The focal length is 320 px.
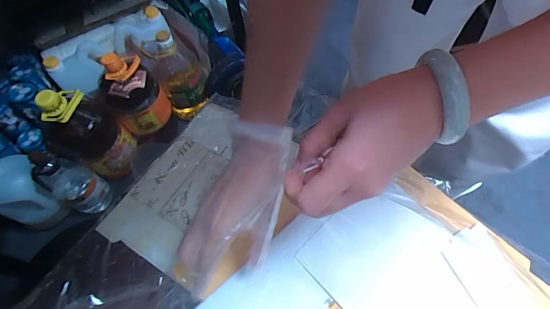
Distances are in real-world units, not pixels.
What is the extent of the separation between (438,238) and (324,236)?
0.15m

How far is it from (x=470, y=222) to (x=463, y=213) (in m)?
0.01

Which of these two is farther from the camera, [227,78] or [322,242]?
[227,78]

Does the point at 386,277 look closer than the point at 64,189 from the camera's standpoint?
Yes

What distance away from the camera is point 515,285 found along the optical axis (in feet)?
1.34

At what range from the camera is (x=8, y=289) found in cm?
95.9

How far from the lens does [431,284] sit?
15.52 inches

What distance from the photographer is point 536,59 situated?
0.19 m

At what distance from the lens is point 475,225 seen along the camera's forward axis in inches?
16.55

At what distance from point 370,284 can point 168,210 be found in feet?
0.98

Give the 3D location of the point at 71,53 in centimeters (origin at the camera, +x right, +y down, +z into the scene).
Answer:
(-71.5, -35.4, 112.6)

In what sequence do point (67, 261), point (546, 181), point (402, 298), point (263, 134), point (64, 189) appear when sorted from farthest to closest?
point (64, 189) → point (546, 181) → point (67, 261) → point (402, 298) → point (263, 134)

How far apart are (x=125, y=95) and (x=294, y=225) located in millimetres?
818

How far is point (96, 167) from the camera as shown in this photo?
1.09 m

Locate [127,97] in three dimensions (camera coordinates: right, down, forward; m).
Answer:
(-0.455, -0.175, 0.987)

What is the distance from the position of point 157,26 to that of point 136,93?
0.933ft

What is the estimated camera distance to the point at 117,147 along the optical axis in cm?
110.2

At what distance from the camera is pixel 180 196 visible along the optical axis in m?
0.49

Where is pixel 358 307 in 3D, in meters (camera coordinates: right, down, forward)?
(0.097, 0.179, 0.374)

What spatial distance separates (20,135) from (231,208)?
4.144 feet

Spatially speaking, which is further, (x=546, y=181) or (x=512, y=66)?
(x=546, y=181)

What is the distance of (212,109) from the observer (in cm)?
55.9

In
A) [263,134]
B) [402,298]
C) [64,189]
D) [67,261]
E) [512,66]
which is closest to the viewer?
[512,66]
